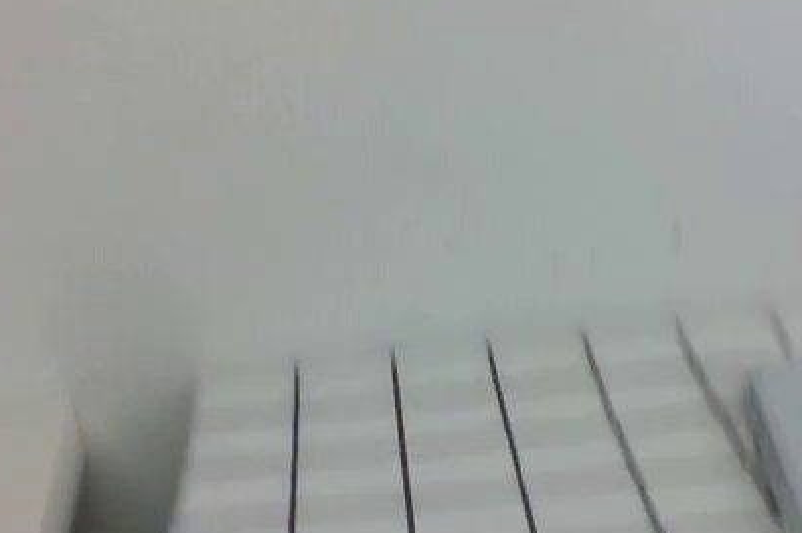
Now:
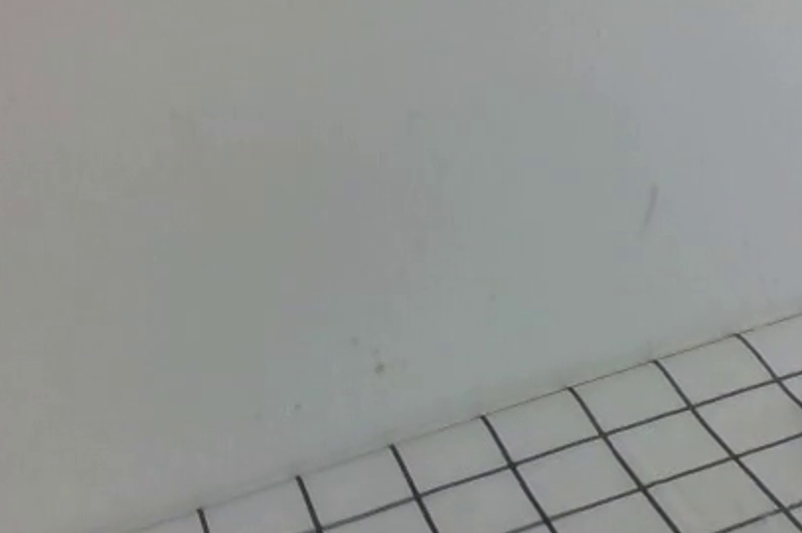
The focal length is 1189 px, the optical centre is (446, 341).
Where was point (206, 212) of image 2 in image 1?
[575, 33]
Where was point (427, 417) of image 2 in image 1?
[731, 307]
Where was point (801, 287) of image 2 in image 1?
out of view
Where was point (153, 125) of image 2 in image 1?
out of view
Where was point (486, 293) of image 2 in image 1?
out of view
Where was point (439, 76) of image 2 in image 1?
out of view
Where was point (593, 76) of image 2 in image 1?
out of view
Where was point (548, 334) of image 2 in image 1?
out of view
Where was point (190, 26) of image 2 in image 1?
out of view
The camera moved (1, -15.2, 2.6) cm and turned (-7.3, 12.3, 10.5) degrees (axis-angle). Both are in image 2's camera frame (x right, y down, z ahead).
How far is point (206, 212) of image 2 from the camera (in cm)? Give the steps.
Same point in image 1: (575, 33)
Lens distortion: small
With the camera's turn undone = (575, 33) rotated by (7.3, -12.3, -10.5) degrees = (244, -132)
Parallax in y = -132 - 212 = -344 px
Pixels from centre = -132 - 341 = -473 px
Depth = (focal length * move down - pixels from centre * move ahead) / parallax = (1189 * (-15.2) - (-473) * 2.6) / (-344) = (-18072.8 - (-1229.8)) / (-344) = -16843 / (-344) = 49.0 cm
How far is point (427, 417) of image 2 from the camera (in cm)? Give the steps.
Same point in image 1: (731, 307)
Lens distortion: small
With the camera's turn undone = (731, 307) rotated by (7.3, -12.3, -10.5) degrees = (449, 129)
Parallax in y = 129 - 417 = -288 px
Pixels from centre = 129 - 341 = -212 px
Depth = (focal length * move down - pixels from centre * move ahead) / parallax = (1189 * (-15.2) - (-212) * 2.6) / (-288) = (-18072.8 - (-551.2)) / (-288) = -17521.6 / (-288) = 60.8 cm
